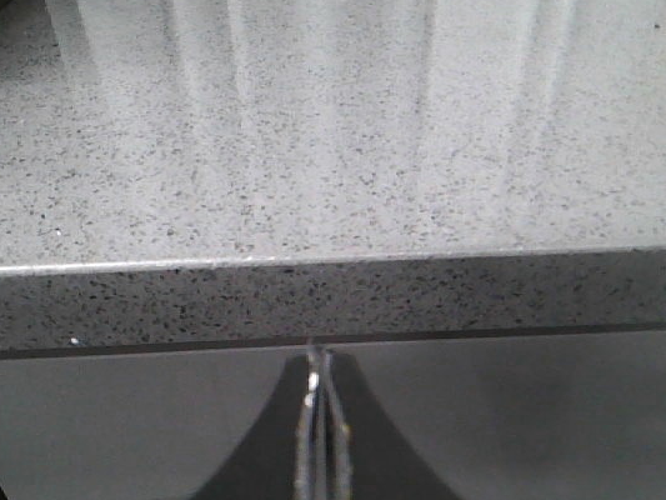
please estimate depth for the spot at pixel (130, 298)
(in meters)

Close to 0.223 meters.

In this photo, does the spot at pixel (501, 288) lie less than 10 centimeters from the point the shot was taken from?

No.

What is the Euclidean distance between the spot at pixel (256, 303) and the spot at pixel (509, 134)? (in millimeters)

They're about 146 millimeters apart.

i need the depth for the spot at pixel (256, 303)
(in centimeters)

22.8 centimeters or so.

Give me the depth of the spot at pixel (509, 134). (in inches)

About 11.3 inches.

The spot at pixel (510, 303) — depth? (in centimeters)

Somewhere near 23.5 centimeters.

